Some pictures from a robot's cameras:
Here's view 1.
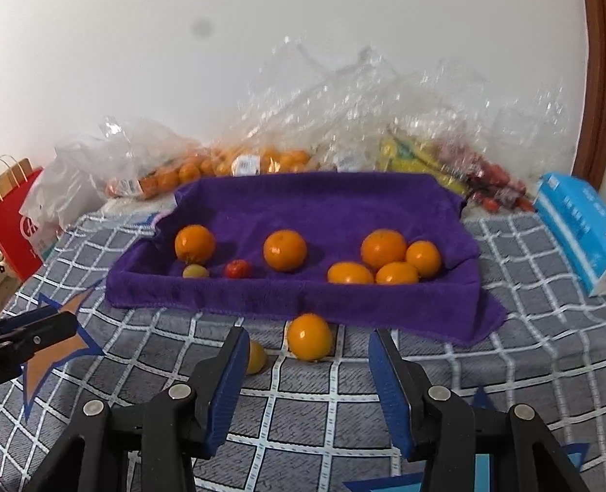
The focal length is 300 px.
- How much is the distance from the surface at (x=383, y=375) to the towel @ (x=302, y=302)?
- 14.2cm
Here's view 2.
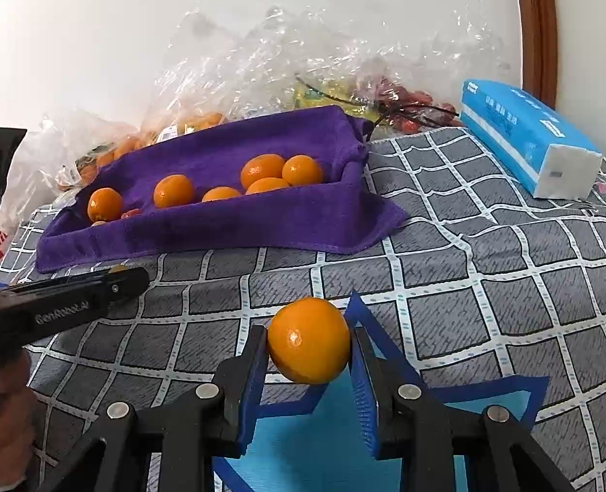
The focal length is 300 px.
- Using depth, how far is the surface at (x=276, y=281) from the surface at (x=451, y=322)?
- 9.7cm
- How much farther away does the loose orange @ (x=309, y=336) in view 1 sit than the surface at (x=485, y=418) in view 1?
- 13.9cm
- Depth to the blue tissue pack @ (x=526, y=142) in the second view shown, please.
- 18.7cm
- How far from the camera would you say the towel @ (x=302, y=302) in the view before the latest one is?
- 23.0cm
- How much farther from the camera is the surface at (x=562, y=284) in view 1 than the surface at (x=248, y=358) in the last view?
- 12.2cm
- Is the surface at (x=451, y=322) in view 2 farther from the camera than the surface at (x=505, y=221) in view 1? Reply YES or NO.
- NO
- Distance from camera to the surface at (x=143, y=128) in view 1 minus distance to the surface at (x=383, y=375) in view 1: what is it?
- 29.9cm
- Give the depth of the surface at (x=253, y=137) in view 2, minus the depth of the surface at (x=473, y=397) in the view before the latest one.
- 20.2cm
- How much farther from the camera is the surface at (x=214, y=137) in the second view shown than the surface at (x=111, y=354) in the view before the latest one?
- 14.7cm
